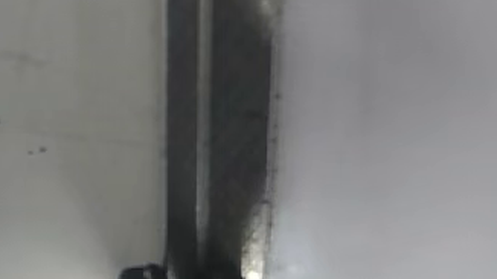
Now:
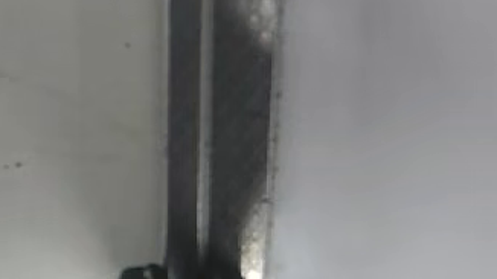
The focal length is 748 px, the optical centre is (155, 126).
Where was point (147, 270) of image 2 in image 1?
on the gripper
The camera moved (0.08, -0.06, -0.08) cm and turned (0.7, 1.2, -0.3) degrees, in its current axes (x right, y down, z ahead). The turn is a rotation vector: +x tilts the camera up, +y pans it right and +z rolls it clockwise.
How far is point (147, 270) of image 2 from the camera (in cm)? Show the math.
Match in image 1: it moves with the camera, so can't triangulate
Estimated depth ≈ 11.7 cm
